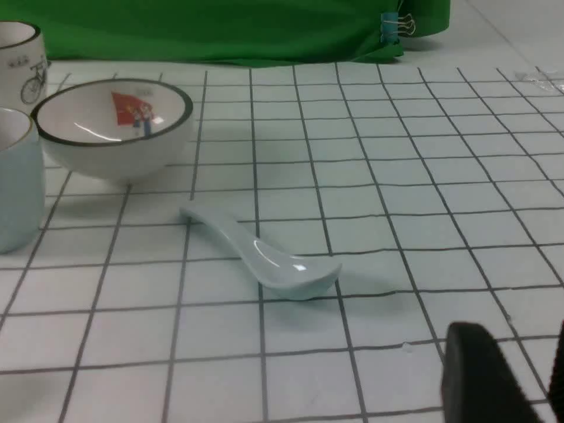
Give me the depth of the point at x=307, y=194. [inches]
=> The depth is 16.3 inches.
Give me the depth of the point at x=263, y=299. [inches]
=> The depth is 12.7 inches.
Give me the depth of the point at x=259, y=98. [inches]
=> The depth is 21.7 inches.
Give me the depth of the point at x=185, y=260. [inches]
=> The depth is 13.9 inches.
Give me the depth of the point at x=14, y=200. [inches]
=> The depth is 13.3 inches.
